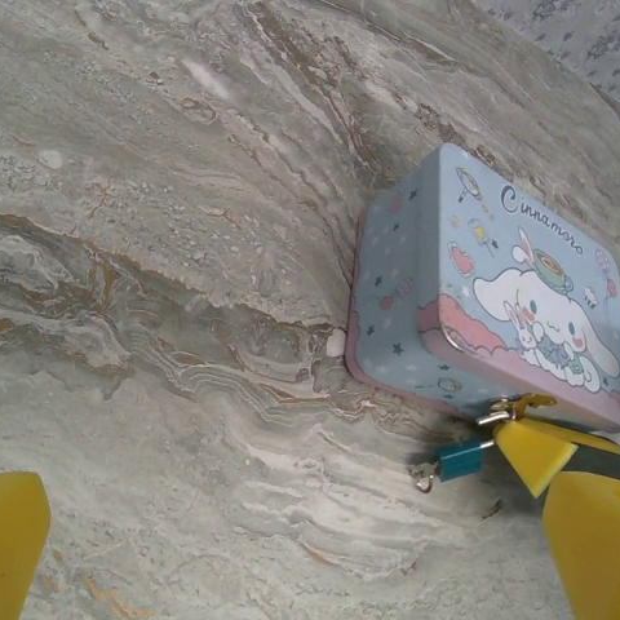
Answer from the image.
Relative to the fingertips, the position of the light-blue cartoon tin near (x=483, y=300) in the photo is higher.
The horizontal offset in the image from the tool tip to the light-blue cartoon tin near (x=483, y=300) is 9.7 cm to the right.
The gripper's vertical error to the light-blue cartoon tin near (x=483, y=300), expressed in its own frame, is 3.4 cm down.
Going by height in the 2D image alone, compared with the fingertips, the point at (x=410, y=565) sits lower.
